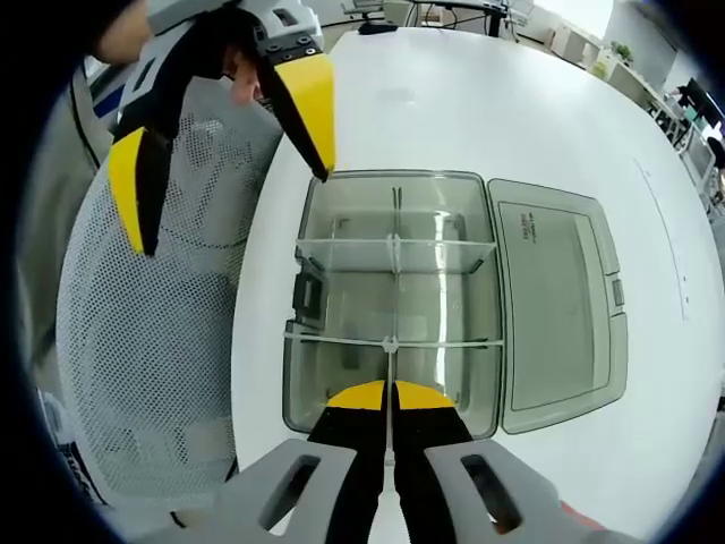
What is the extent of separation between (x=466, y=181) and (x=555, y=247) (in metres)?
0.085

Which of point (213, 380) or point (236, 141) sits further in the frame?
point (236, 141)

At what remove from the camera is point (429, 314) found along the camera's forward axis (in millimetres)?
162

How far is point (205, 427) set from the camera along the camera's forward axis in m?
0.140

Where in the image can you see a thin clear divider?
(390, 365)

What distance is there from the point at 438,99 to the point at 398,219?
0.196 meters

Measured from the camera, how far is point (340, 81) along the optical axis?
0.881 feet

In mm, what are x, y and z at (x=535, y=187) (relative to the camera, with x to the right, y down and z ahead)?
(114, -65, 141)

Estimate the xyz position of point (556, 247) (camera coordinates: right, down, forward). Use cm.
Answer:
(13.2, -2.1, 14.3)

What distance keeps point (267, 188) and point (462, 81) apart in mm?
312

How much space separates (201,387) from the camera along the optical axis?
15.4 centimetres

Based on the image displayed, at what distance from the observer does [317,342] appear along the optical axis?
16.1 cm

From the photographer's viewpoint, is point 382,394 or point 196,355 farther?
point 196,355

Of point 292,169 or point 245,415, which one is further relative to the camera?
point 292,169

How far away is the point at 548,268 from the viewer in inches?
5.57

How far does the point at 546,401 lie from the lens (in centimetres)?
11.0

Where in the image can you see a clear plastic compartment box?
(442, 295)

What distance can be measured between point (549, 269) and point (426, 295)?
95 millimetres

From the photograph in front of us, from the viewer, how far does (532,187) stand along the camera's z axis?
0.464 feet
